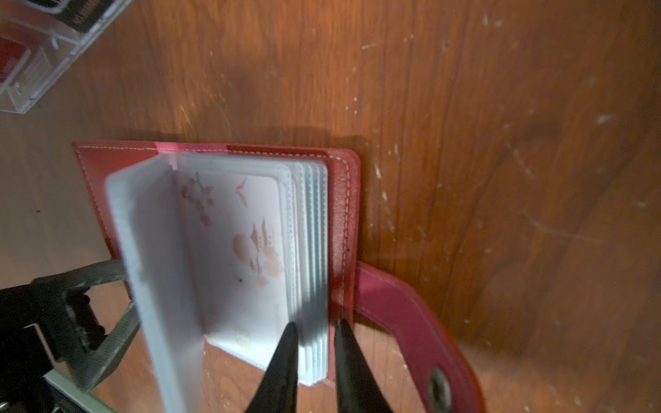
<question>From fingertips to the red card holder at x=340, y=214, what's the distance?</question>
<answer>4.8 cm.</answer>
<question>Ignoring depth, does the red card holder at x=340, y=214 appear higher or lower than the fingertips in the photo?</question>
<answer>Higher.</answer>
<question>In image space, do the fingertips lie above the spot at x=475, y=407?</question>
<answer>Yes.</answer>
